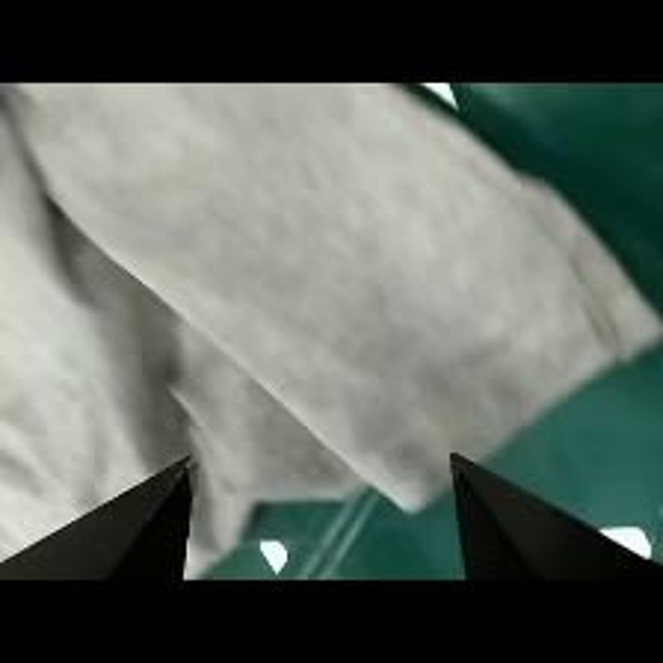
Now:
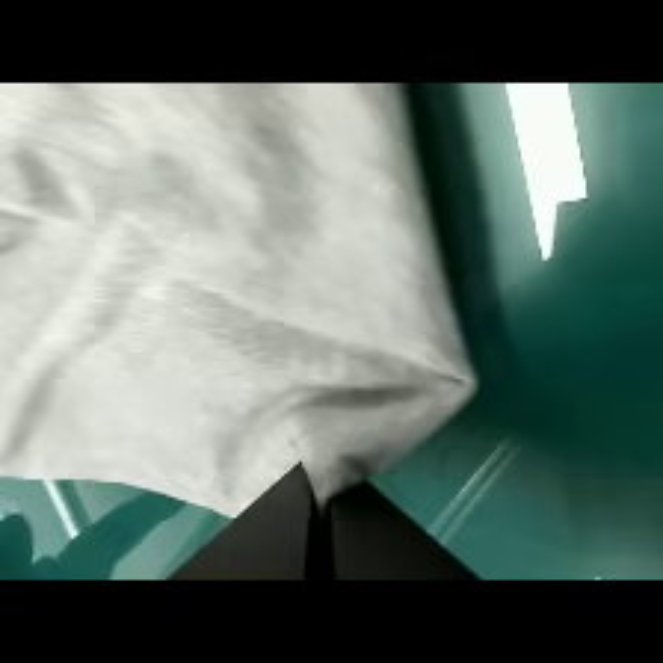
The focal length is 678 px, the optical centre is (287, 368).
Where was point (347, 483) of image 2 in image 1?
on the gripper
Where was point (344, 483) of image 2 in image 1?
on the gripper
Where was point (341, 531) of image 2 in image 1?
on the gripper
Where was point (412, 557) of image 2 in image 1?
on the gripper
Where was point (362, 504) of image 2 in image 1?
on the gripper
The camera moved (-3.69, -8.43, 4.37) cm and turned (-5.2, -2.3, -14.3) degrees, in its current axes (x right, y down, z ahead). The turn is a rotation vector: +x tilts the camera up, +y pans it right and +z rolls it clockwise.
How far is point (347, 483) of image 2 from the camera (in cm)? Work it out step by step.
Match in image 1: it moves with the camera, so can't triangulate
Depth: about 14.2 cm
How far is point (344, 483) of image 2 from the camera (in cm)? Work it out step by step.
Match in image 1: it moves with the camera, so can't triangulate
Depth: about 14.3 cm
